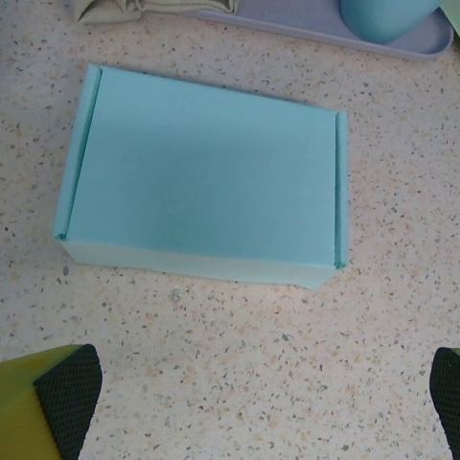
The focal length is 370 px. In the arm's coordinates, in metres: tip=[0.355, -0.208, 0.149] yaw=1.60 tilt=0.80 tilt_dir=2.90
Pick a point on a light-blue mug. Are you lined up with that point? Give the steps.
Light-blue mug: at (379, 21)
Spot straight below the gripper: (206, 351)
Error right in the picture ≈ 0.116 m
Error up in the picture ≈ 0.239 m
Picture right, in the arm's axes = (cos(yaw), sin(yaw)) = (cos(1.60), sin(1.60)) = (-0.029, 1.000)
Picture up, in the arm's axes = (-sin(yaw), cos(yaw)) = (-1.000, -0.029)
Move = error right × picture right + error up × picture up = 0.116 × (-0.029, 1.000) + 0.239 × (-1.000, -0.029) = (-0.242, 0.109) m
Target = tip + move = (0.355, -0.208) + (-0.242, 0.109) = (0.113, -0.099) m
Length of the move = √((-0.242)² + 0.109²) = 0.265 m
Lined up (within 0.02 m)? 0.265 ≥ 0.02, so no
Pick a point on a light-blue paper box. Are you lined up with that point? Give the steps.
Light-blue paper box: at (191, 179)
Spot straight below the gripper: (206, 351)
Error right in the picture ≈ -0.016 m
Error up in the picture ≈ 0.089 m
Picture right, in the arm's axes = (cos(yaw), sin(yaw)) = (cos(1.60), sin(1.60)) = (-0.029, 1.000)
Picture up, in the arm's axes = (-sin(yaw), cos(yaw)) = (-1.000, -0.029)
Move = error right × picture right + error up × picture up = -0.016 × (-0.029, 1.000) + 0.089 × (-1.000, -0.029) = (-0.089, -0.019) m
Target = tip + move = (0.355, -0.208) + (-0.089, -0.019) = (0.266, -0.227) m
Length of the move = √((-0.089)² + (-0.019)²) = 0.091 m
Lined up (within 0.02 m)? 0.091 ≥ 0.02, so no
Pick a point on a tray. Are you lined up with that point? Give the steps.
Tray: at (312, 19)
Spot straight below the gripper: (206, 351)
Error right in the picture ≈ 0.072 m
Error up in the picture ≈ 0.253 m
Picture right, in the arm's axes = (cos(yaw), sin(yaw)) = (cos(1.60), sin(1.60)) = (-0.029, 1.000)
Picture up, in the arm's axes = (-sin(yaw), cos(yaw)) = (-1.000, -0.029)
Move = error right × picture right + error up × picture up = 0.072 × (-0.029, 1.000) + 0.253 × (-1.000, -0.029) = (-0.255, 0.065) m
Target = tip + move = (0.355, -0.208) + (-0.255, 0.065) = (0.100, -0.143) m
Length of the move = √((-0.255)² + 0.065²) = 0.263 m
Lined up (within 0.02 m)? 0.263 ≥ 0.02, so no
